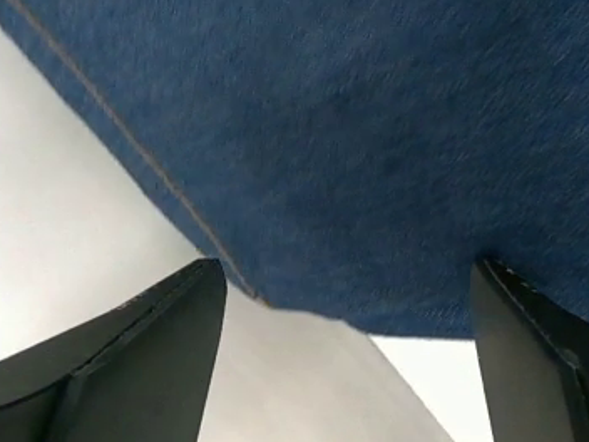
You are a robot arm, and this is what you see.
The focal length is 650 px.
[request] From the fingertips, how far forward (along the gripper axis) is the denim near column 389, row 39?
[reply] 2.0 centimetres
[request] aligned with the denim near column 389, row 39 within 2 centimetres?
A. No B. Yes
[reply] A. No
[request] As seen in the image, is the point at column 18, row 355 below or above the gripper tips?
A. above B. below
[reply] B. below
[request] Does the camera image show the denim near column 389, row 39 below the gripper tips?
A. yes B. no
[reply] B. no
